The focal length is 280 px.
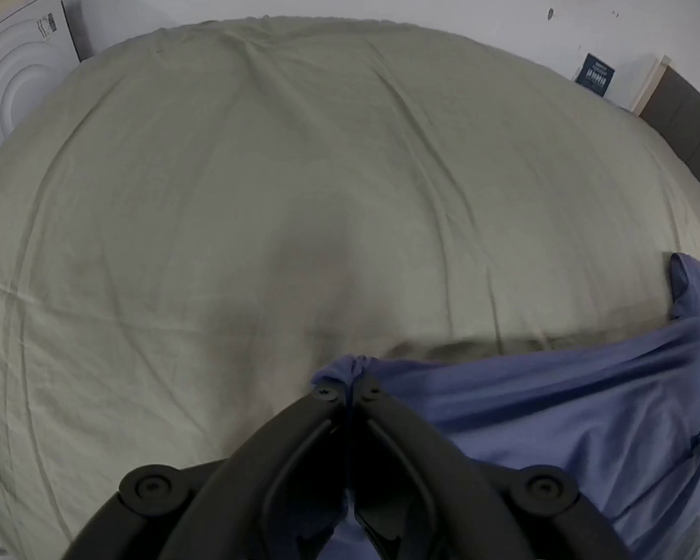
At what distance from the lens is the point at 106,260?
152 millimetres

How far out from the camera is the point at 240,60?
29.5cm

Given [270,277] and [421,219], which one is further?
[421,219]

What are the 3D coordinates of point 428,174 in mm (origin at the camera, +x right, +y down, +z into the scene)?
(64, -85, 209)

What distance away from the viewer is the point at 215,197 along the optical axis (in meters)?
0.182

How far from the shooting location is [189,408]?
12.5cm

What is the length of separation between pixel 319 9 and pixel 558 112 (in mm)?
694

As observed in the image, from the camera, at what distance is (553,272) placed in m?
0.181

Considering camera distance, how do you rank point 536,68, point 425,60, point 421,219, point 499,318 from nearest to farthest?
point 499,318
point 421,219
point 425,60
point 536,68

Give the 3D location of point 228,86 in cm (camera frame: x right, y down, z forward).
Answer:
(-14.5, -22.6, 25.5)

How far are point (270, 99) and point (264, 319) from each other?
0.766 ft

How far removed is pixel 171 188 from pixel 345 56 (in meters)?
0.320

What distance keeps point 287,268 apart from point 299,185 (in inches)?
2.69

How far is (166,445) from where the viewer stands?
0.114 meters

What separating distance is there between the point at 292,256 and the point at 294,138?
118 mm

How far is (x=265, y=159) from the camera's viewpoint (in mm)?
201

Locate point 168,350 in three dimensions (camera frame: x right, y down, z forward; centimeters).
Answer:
(-10.4, 4.3, 13.6)

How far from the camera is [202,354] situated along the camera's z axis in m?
0.138

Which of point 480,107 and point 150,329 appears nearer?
point 150,329

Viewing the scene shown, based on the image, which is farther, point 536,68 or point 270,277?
point 536,68

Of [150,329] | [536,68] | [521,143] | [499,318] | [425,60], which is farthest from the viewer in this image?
[536,68]

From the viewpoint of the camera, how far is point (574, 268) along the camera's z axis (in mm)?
185

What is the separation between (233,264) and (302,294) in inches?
1.90
